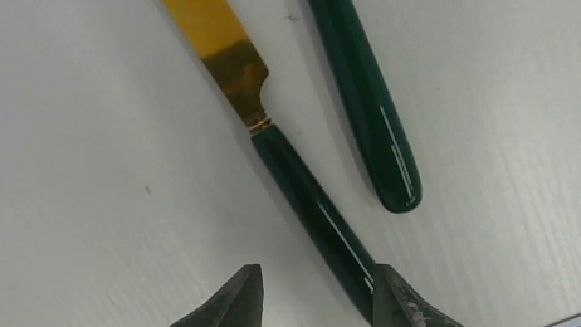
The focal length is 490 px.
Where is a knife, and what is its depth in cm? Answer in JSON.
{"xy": [379, 131], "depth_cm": 14.8}
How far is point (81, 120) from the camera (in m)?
0.153
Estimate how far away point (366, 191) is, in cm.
16.2
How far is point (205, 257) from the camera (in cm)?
16.8
